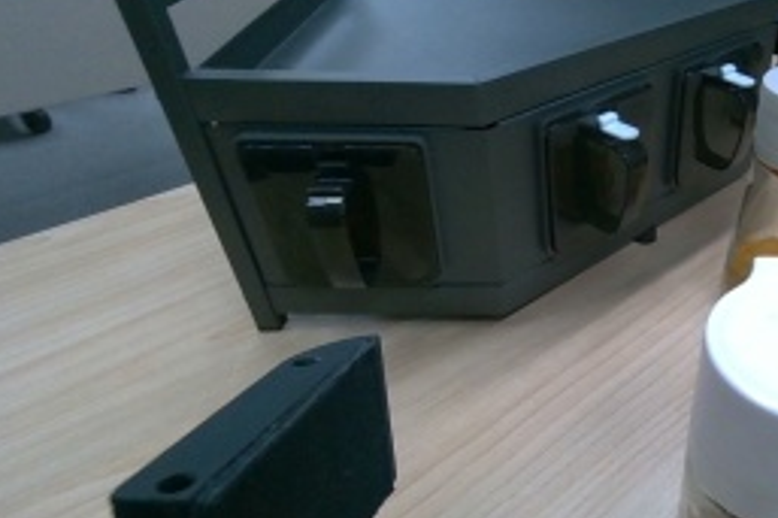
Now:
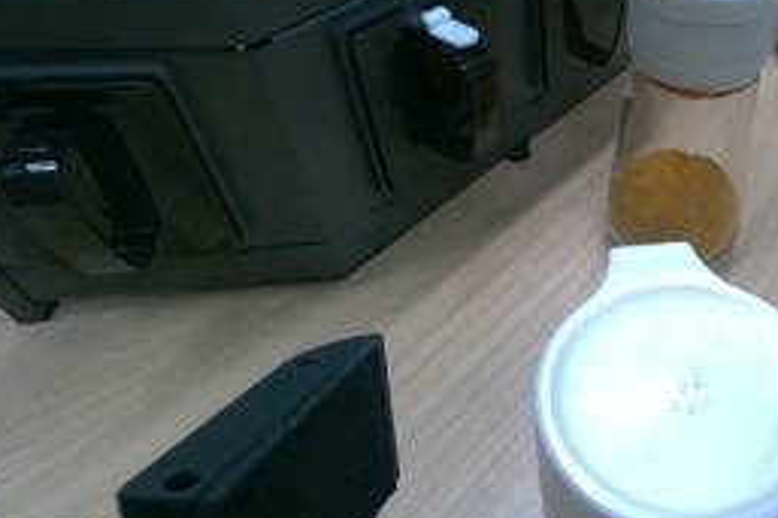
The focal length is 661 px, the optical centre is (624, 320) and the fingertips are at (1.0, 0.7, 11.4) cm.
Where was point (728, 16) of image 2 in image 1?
out of view
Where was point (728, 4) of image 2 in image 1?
out of view
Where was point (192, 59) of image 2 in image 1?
[442, 134]
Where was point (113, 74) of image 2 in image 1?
[391, 141]
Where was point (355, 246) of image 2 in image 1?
[517, 293]
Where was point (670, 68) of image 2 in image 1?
out of view
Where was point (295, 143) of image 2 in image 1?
[490, 198]
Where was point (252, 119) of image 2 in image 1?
[466, 179]
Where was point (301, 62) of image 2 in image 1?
[511, 143]
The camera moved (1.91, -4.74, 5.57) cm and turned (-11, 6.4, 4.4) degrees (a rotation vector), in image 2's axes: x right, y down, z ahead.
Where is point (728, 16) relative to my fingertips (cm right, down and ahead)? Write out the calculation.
Match in image 1: out of view, so can't triangulate
Estimated depth ≈ 25.3 cm
Right of the camera = (x − centre x) × depth / focal length = (728 − 624) × 25.3 / 661 = 4.0 cm
Down from the camera = (y − centre y) × depth / focal length = (16 − 320) × 25.3 / 661 = -11.6 cm
From the fingertips = (right, down, depth) − fingertips = (4.0, -11.6, 25.3) − (1.0, 0.7, 11.4) = (3.0, -12.3, 13.9) cm
Between the fingers? no
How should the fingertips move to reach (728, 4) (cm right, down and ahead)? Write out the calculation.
Match in image 1: out of view, so can't triangulate
Estimated depth ≈ 25.0 cm
Right of the camera = (x − centre x) × depth / focal length = (728 − 624) × 25.0 / 661 = 3.9 cm
Down from the camera = (y − centre y) × depth / focal length = (4 − 320) × 25.0 / 661 = -12.0 cm
From the fingertips = (right, down, depth) − fingertips = (3.9, -12.0, 25.0) − (1.0, 0.7, 11.4) = (2.9, -12.7, 13.6) cm
Between the fingers? no
